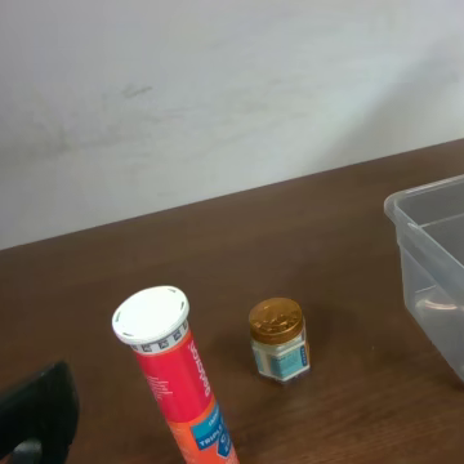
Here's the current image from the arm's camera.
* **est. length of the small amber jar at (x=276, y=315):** 6.2cm
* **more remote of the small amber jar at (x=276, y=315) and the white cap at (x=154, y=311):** the small amber jar
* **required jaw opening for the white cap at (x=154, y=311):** 3.1cm
